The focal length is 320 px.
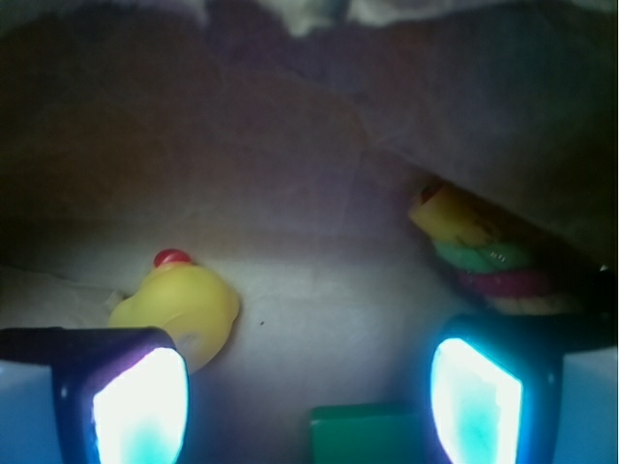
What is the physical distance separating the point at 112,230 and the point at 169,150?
3.8 centimetres

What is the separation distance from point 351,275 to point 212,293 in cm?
4.4

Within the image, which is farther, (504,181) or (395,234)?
(395,234)

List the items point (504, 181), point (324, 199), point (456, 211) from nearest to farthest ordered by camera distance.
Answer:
point (504, 181), point (456, 211), point (324, 199)

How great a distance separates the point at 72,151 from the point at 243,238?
0.178 feet

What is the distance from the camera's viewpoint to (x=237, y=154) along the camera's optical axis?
90 mm

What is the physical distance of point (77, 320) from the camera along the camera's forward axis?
100 millimetres

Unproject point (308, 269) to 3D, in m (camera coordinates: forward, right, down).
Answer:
(0.103, 0.005, 0.010)

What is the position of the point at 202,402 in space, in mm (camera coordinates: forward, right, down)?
(93, -27, 49)

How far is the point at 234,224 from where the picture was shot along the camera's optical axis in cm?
10.3

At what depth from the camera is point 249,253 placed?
0.104 meters

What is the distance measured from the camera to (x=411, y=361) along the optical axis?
0.315 feet

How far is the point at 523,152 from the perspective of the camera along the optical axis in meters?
0.048

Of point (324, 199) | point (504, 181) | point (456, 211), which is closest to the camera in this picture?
point (504, 181)

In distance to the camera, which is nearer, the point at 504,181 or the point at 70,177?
the point at 504,181

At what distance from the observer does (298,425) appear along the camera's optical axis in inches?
3.58

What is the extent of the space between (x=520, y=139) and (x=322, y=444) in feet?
0.261

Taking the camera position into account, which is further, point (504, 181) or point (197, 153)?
point (197, 153)

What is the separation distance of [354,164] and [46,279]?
108mm

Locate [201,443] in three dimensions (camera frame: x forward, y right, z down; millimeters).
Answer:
(90, -27, 60)

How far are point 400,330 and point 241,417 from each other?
5.5 centimetres

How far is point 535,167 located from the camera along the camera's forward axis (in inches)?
1.93

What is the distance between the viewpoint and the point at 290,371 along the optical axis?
9.6cm
